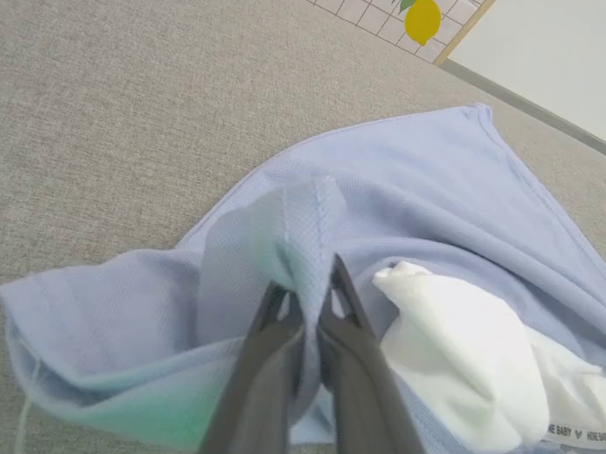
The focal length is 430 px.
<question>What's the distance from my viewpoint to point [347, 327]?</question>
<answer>Estimated at 3.3 in.</answer>
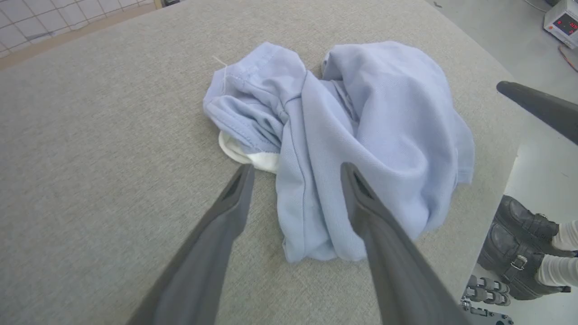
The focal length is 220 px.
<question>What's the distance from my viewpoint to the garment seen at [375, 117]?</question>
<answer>Estimated at 7.9 in.</answer>
